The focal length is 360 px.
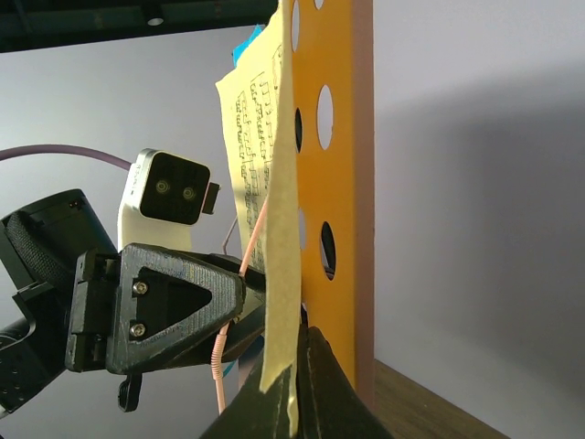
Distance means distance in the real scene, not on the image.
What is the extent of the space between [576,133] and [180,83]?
724 mm

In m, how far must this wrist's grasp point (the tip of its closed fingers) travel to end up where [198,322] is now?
0.078

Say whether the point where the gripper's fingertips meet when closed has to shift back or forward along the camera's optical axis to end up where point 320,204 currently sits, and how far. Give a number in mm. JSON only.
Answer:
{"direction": "forward", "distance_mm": 20}

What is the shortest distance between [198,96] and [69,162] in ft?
0.997

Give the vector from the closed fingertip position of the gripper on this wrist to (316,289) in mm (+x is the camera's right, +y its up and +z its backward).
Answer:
(7, 10, -29)

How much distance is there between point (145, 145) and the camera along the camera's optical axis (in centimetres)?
76.7

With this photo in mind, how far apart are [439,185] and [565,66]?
9.94 inches

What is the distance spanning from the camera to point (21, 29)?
2516mm

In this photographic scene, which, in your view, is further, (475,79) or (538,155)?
(475,79)

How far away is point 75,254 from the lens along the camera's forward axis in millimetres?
255

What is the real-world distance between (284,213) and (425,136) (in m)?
0.616

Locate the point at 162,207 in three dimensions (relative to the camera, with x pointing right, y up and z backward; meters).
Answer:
(-0.081, 0.008, -0.226)

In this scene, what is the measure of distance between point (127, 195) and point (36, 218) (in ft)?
0.265

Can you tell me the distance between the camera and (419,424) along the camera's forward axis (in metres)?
0.747

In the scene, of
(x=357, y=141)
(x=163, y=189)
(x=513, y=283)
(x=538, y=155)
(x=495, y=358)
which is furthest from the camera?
(x=495, y=358)

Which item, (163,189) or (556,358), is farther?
(556,358)

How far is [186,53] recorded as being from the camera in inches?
31.35

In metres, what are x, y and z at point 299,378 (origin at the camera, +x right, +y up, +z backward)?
(0.002, -0.034, -0.076)

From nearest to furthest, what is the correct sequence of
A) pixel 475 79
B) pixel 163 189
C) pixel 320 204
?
pixel 320 204
pixel 163 189
pixel 475 79

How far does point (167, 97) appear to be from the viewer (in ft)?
2.565

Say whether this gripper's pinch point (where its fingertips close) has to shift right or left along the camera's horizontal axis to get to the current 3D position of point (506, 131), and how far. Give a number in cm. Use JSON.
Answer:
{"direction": "right", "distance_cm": 31.1}

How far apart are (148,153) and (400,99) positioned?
1.825 ft

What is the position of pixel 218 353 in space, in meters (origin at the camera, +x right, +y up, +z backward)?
(-0.035, -0.066, -0.175)

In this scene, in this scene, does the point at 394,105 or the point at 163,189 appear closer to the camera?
the point at 163,189

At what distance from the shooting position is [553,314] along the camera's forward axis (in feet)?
1.716

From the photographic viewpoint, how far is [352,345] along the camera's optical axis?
93mm

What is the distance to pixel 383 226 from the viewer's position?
799 millimetres
